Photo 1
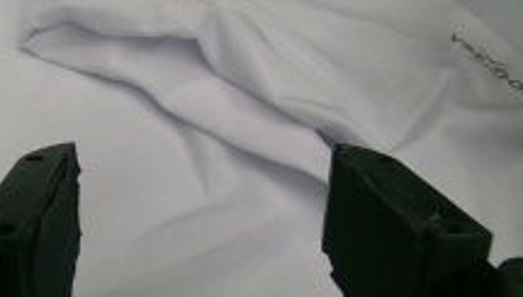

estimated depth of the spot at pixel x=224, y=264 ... 168 millimeters.
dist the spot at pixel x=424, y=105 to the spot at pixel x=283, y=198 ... 113 millimeters.
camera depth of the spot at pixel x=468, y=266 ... 81 millimeters.
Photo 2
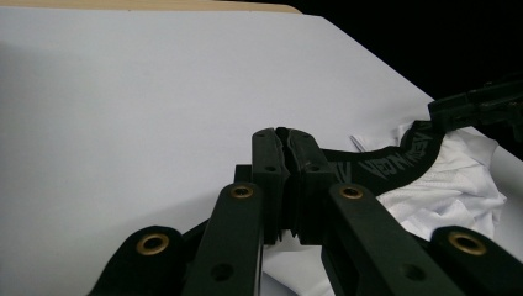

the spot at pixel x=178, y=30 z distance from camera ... 361 millimeters.
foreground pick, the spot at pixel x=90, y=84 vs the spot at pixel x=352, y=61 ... The spot at pixel x=90, y=84.
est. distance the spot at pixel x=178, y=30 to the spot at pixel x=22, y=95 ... 202 millimeters.
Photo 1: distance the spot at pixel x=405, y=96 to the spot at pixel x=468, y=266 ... 200 millimeters.
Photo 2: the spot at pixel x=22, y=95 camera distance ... 218 millimeters.
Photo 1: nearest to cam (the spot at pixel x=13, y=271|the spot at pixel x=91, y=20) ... The spot at pixel x=13, y=271.
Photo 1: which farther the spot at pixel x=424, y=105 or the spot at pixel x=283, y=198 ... The spot at pixel x=424, y=105.
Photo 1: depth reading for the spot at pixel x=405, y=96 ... 272 millimeters.
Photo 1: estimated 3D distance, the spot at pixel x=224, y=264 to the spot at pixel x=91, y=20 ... 96 millimeters.
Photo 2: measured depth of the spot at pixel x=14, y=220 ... 157 millimeters.
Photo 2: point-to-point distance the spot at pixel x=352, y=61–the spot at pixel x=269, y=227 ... 446 millimeters.
